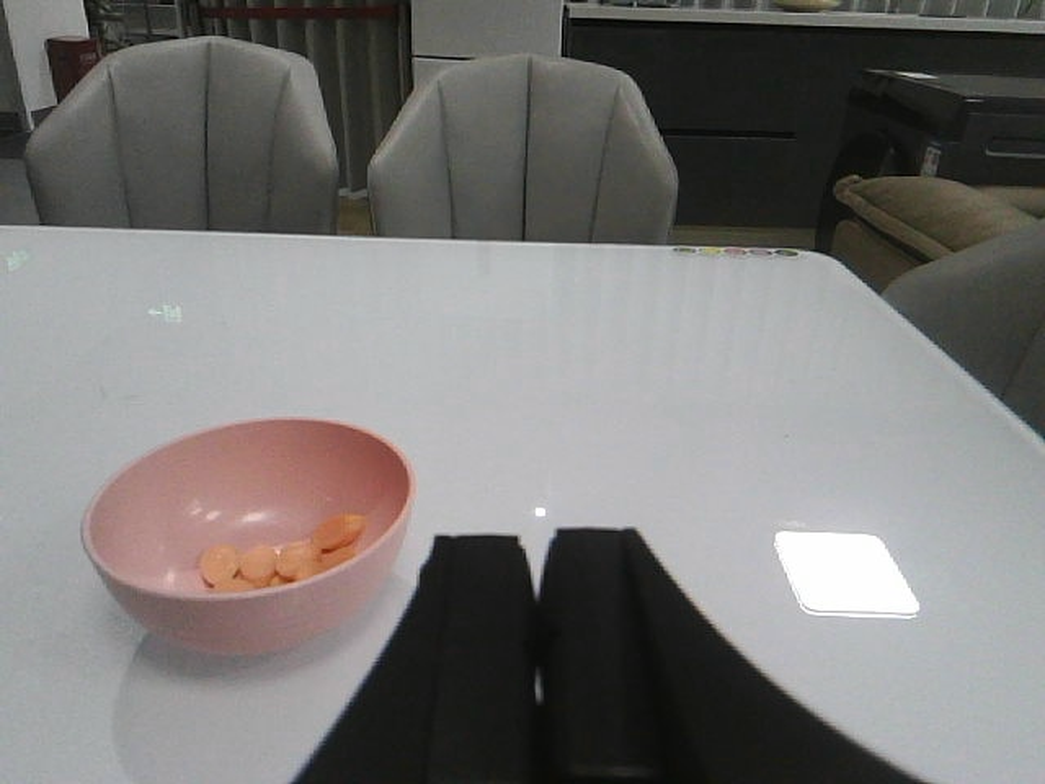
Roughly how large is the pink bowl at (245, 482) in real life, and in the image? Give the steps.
Physical size ≈ 12.8 cm
Edges: (101, 579), (411, 493)
Size in the image = √((411 − 101)² + (579 − 493)²) = 322 px
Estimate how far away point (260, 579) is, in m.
0.37
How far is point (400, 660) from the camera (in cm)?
8.6
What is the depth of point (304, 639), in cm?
31.5
